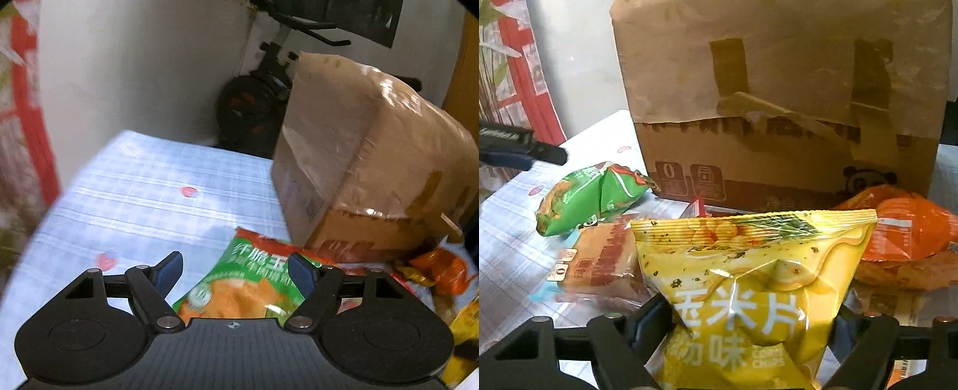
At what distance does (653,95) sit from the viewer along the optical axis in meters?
0.296

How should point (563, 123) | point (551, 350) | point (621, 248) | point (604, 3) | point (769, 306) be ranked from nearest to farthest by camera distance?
point (551, 350) < point (769, 306) < point (621, 248) < point (604, 3) < point (563, 123)

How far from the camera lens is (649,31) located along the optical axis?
259 mm

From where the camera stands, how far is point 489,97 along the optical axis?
61.2 cm

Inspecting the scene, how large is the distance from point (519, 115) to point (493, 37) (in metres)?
0.216

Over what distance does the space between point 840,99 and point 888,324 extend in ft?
0.605

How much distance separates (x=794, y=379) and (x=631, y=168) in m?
0.407

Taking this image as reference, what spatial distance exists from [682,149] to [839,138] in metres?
0.149

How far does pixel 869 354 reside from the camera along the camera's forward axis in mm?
65

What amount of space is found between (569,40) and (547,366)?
1.255m

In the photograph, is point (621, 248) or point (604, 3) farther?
point (604, 3)

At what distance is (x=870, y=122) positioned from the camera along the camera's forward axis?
224mm

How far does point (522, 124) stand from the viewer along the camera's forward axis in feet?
2.362

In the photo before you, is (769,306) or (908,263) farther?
(908,263)

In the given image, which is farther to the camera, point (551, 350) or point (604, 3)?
point (604, 3)

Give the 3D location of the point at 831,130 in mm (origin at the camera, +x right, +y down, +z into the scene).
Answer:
(86, -50, 242)

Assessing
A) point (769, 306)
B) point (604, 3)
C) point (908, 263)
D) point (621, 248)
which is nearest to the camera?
point (769, 306)

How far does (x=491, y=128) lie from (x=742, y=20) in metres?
0.217

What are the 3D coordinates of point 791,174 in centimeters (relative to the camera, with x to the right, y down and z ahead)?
(6.2, -1.8, 28.0)

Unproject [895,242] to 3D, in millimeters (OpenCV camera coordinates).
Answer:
(102, 26, 171)

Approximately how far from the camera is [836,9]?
18.9cm

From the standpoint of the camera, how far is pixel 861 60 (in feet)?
0.663

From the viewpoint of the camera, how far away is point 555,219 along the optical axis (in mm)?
293
